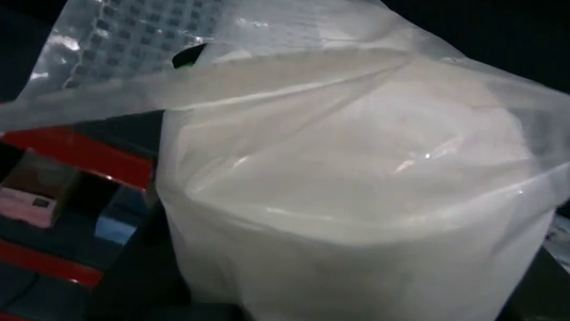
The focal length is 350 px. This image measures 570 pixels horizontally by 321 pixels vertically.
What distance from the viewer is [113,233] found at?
74.1 cm

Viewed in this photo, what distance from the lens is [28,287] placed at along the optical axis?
93.3cm

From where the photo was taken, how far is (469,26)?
19.95 inches

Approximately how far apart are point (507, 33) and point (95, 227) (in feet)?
2.740

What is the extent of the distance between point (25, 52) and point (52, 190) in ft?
1.258

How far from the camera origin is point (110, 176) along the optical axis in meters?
0.389

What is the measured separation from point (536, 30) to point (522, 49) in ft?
0.103

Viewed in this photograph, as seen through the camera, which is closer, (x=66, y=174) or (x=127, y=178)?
(x=127, y=178)

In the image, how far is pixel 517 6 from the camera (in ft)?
1.578

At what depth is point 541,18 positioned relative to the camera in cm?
49.0

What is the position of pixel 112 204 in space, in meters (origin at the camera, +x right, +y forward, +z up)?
(-0.365, 0.750, -0.092)

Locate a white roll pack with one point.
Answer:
(357,207)

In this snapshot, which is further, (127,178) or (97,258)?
(97,258)

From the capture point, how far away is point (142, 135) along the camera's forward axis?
385 mm

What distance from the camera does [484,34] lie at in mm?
514

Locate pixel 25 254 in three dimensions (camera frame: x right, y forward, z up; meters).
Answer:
(-0.494, 0.675, -0.179)

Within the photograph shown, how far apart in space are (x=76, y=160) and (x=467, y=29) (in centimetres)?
55.3
